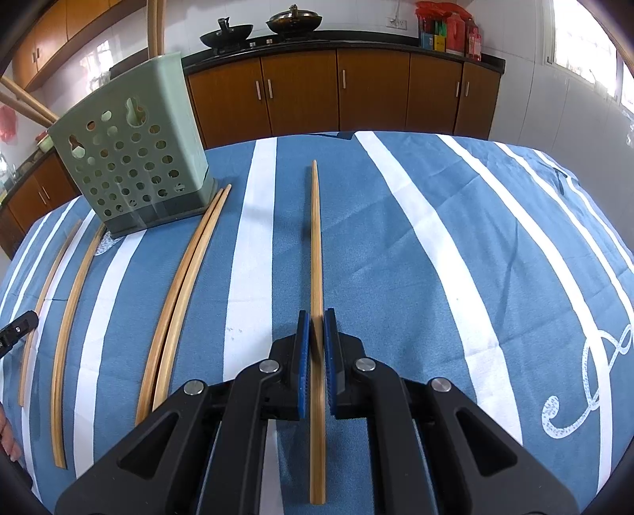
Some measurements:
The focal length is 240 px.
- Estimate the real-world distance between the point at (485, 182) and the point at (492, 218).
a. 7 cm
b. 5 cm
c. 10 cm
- a
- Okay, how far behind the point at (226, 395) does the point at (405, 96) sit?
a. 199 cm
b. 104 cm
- b
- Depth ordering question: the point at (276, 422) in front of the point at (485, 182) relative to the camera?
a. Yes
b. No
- a
